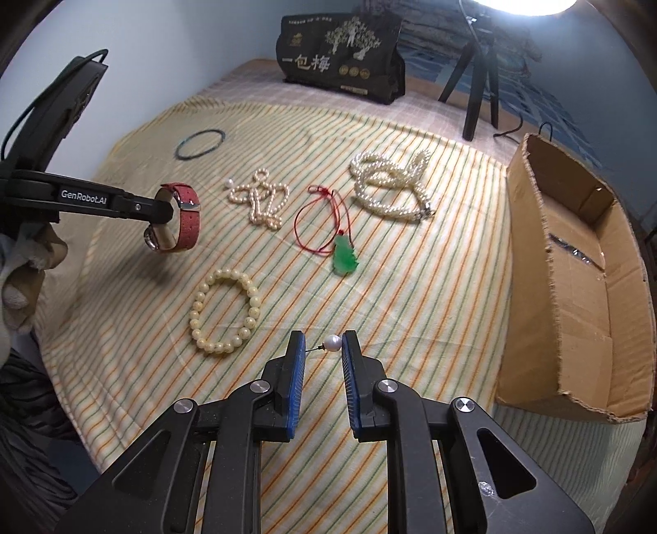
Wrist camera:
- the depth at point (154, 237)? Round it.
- Its depth is about 17 cm.
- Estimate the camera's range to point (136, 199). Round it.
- Its depth is about 14 cm.
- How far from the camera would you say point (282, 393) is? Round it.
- I'd say 8 cm.
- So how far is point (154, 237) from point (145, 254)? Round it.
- Estimated: 5 cm.
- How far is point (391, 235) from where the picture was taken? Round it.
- Roughly 19 cm from the viewpoint.
